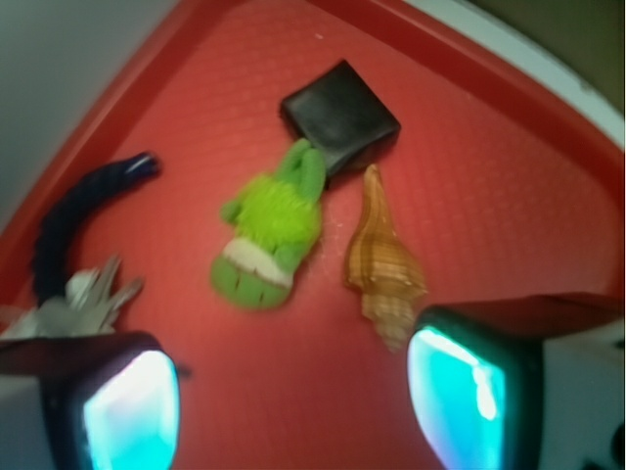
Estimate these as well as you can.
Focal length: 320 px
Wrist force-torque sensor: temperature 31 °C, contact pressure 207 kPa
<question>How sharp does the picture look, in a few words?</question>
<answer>Somewhat soft and blurry</answer>
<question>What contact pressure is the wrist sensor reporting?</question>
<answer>207 kPa</answer>
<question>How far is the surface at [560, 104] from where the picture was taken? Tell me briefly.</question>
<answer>Roughly 0.154 metres.</answer>
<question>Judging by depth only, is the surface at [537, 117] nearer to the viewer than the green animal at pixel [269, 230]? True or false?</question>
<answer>false</answer>
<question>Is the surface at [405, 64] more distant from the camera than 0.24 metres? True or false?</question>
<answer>false</answer>
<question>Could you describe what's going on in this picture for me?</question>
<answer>A red tray with a raised rim holds a handful of small objects: a green plush toy with a fuzzy body, a spiral seashell, a black block and a dark ridged curved item next to something pale and spiky. Two gripper fingers with glowing bluish pads reach in from the bottom corners.</answer>
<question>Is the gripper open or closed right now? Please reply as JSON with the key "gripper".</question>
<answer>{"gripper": "open"}</answer>
